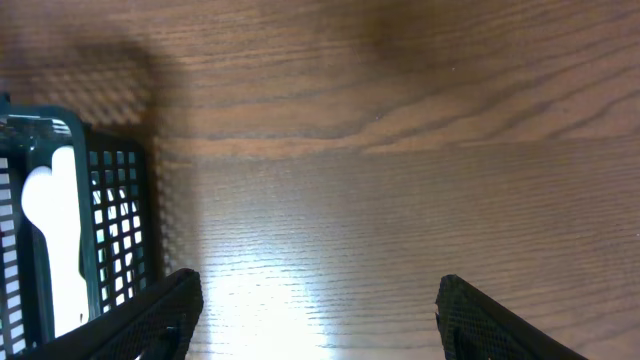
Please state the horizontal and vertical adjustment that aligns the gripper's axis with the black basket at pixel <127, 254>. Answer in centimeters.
left: 13.6 cm and down: 7.3 cm
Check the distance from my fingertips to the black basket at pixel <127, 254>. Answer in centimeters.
19.2 cm
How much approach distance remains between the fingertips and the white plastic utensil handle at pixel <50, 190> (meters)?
0.159 m
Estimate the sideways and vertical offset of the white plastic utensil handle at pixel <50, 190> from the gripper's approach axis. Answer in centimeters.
left: 21.6 cm and down: 4.5 cm
